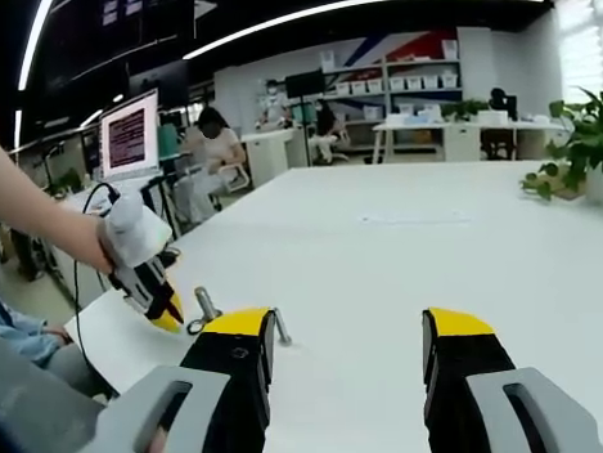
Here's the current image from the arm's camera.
[request] What is the depth value of point 277,117? A rough figure will do.
[reply] Looks like 4.82 m.
[request] Looking at this photo, what's the depth of point 469,215? A rough figure will do.
[reply] I'd estimate 0.56 m.
[request] Please tell me whether point 558,161 or point 540,162 is farther from the camera.
[reply] It's point 540,162.
[request] Which would the camera see as farther away: point 396,256 or point 442,357?
[reply] Point 396,256 is farther.
[request] depth of point 297,85
A rough figure will do.
[reply] Maybe 3.93 m.
